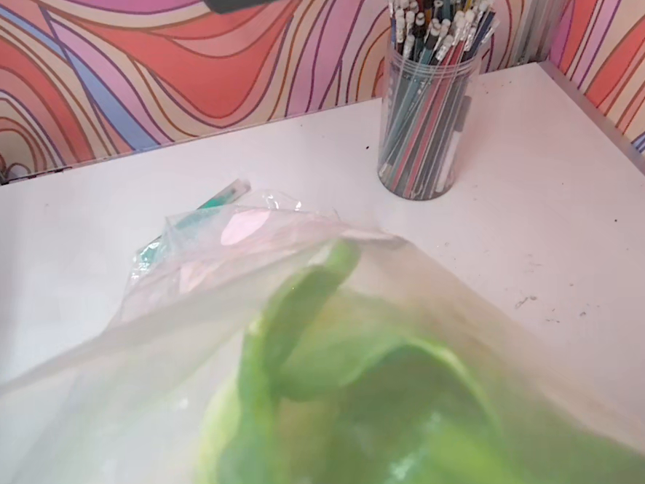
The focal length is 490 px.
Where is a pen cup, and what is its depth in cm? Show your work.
Location: (426, 91)
Edge pixels: (382, 117), (462, 129)
Size in the image = sqrt((462 - 382)^2 + (129 - 117)^2) = 81 px
Real size ≈ 7.7 cm
Depth = focal length * real size / size in the image = 490 * 7.7 / 81 = 46.6 cm
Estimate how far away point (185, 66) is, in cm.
56.7
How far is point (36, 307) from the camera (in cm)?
44.0
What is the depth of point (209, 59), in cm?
57.0
